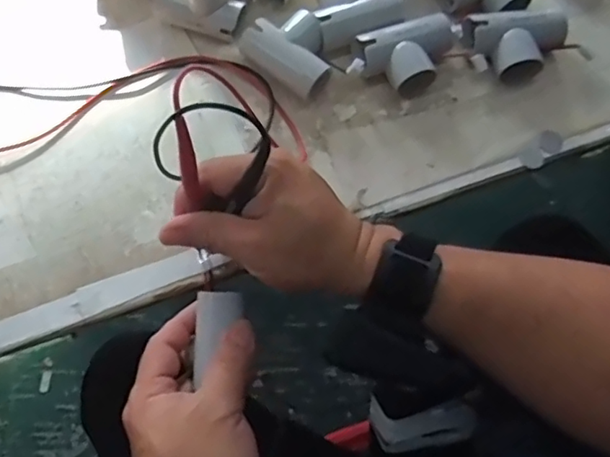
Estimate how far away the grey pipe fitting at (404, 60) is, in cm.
46.0
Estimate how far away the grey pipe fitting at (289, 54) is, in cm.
46.7
